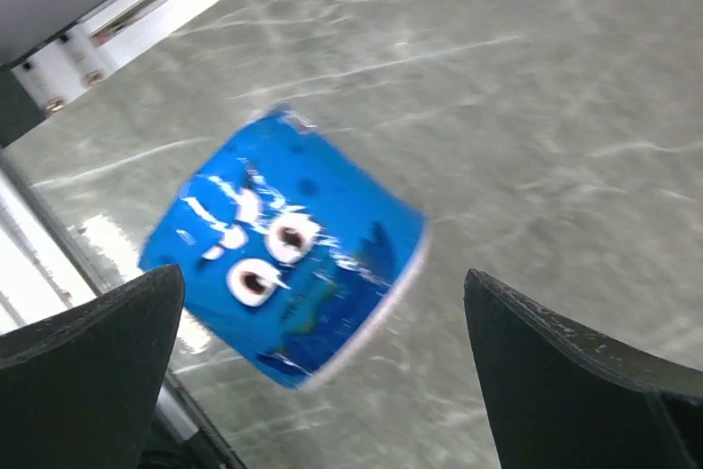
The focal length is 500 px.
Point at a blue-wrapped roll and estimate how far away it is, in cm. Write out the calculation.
Pixel: (284, 277)
Edges: (193, 175), (379, 322)
Apparent size = √((379 - 193)² + (322 - 175)²) = 237 px
Real size ≈ 10.1 cm
Distance from the camera = focal length · real size / apparent size = 500 · 10.1 / 237 = 21.3 cm
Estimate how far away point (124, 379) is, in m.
0.11
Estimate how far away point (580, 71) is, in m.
0.33
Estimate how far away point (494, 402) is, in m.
0.12
